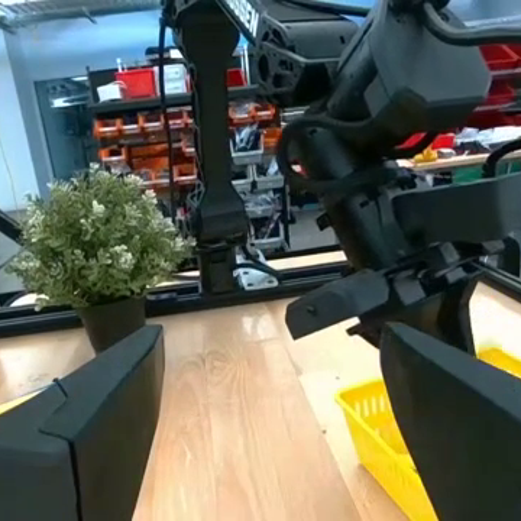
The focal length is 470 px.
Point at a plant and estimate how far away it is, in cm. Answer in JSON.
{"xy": [106, 248], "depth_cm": 49.0}
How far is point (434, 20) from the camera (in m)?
0.232
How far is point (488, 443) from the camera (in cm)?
6.8
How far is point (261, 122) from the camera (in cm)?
225.1
